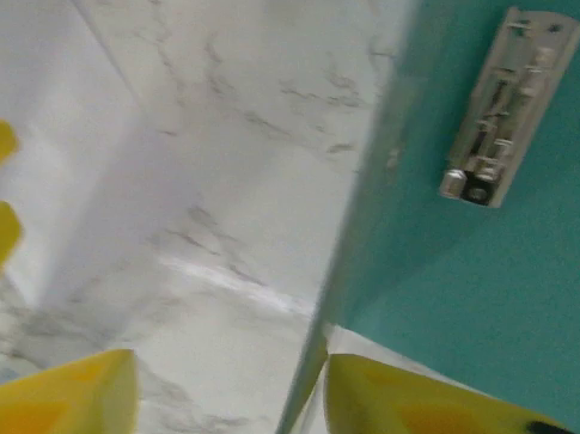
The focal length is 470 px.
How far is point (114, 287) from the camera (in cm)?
37.4
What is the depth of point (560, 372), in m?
0.255
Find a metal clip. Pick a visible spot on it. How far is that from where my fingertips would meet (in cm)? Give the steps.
Where the fingertips would meet: at (232, 374), depth: about 9.3 cm
Metal clip: at (511, 105), depth: about 23.9 cm
Forward = object depth - fingertip depth = 23.9 - 9.3 = 14.6 cm
Right of the fingertips: about 14.4 cm
Down from the fingertips: about -8.1 cm
Distance = sqrt(forward^2 + right^2 + down^2) = sqrt(14.6^2 + 14.4^2 + (-8.1)^2) = 22.0 cm
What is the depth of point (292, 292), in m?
0.312
